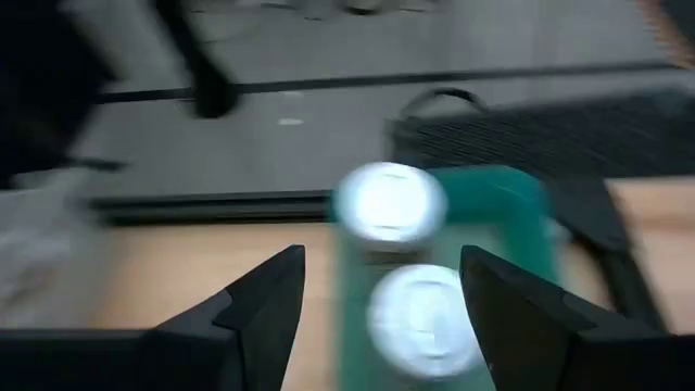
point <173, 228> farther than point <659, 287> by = 55 millimetres.
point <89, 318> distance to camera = 263 millimetres.
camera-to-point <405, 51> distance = 1622 millimetres.
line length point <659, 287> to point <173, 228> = 372 millimetres.
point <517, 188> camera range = 229 millimetres.
